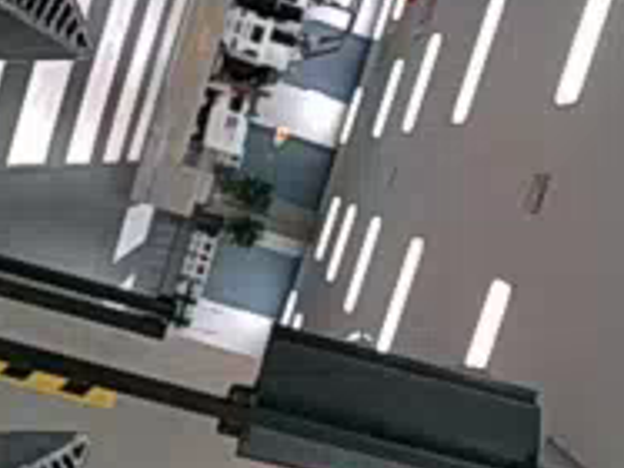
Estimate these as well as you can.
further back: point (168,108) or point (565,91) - Point (168,108)
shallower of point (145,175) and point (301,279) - Point (145,175)
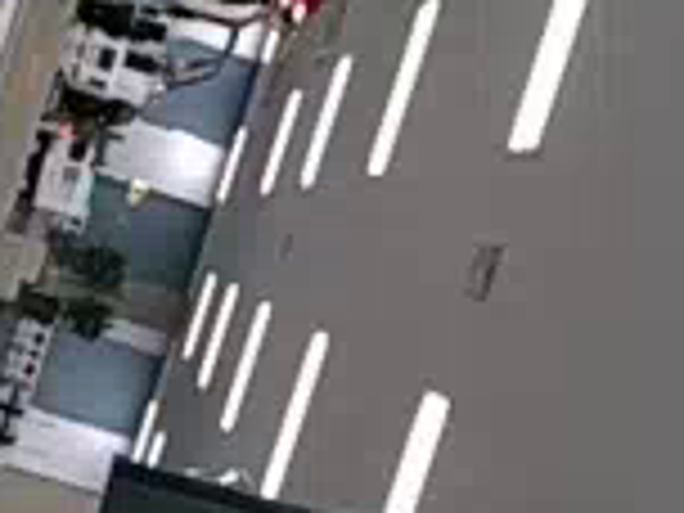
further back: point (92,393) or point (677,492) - Point (92,393)
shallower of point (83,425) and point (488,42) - Point (488,42)
